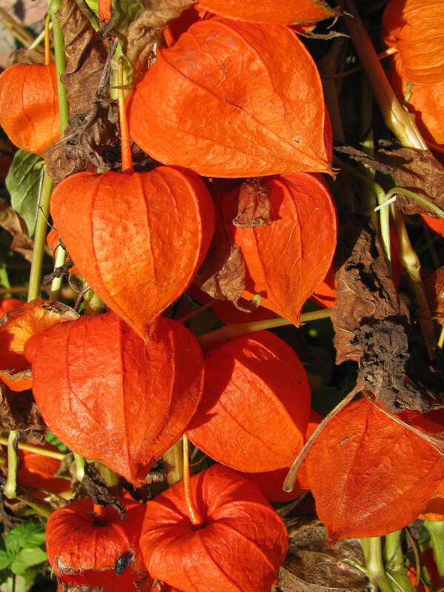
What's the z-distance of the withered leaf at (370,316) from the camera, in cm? 23.3 cm.
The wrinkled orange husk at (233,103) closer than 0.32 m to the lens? Yes.
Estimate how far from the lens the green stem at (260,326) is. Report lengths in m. 0.241 m.
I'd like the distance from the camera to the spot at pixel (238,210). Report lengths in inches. 8.5 in.
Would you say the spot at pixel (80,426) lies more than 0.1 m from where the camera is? Yes.
